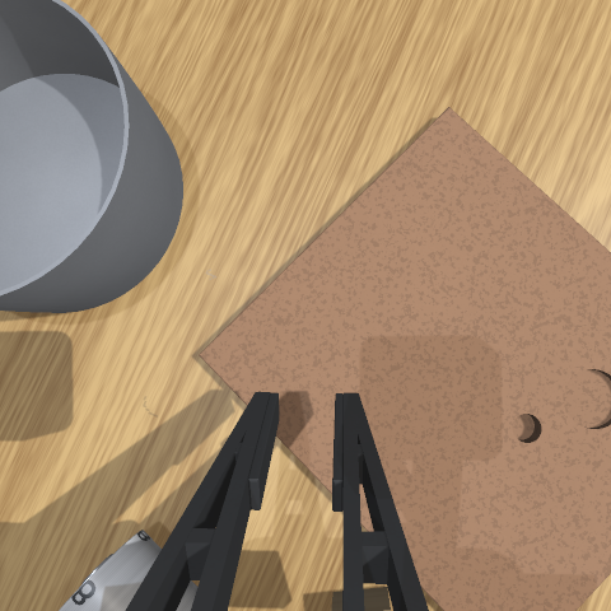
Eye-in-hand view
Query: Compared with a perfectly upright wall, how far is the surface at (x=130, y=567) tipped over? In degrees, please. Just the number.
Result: 35
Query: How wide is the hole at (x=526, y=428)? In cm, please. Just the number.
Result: 1
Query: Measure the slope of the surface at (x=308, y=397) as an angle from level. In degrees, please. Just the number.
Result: 0
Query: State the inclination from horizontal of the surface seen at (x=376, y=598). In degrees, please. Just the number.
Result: 90
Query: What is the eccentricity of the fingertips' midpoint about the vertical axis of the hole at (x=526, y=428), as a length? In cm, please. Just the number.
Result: 7
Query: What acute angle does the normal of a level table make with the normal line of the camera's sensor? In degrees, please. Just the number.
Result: 8
